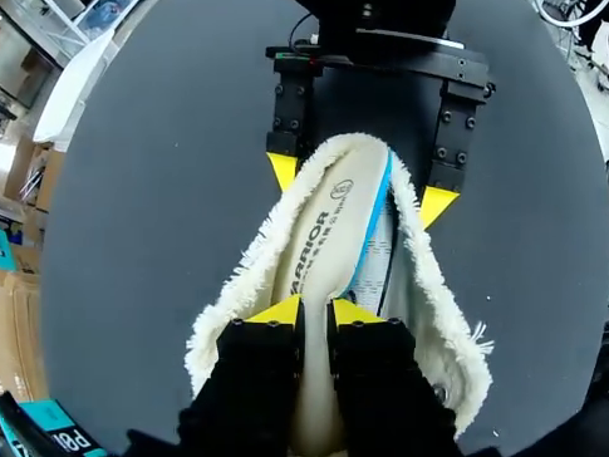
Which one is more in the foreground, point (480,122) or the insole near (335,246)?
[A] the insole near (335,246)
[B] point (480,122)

[A] the insole near (335,246)

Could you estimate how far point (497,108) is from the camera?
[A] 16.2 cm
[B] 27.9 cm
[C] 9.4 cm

[A] 16.2 cm

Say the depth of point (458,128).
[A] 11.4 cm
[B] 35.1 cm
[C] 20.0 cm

[A] 11.4 cm

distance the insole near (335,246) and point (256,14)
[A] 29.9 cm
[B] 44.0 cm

[A] 29.9 cm

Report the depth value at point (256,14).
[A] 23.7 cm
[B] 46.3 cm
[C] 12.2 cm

[A] 23.7 cm

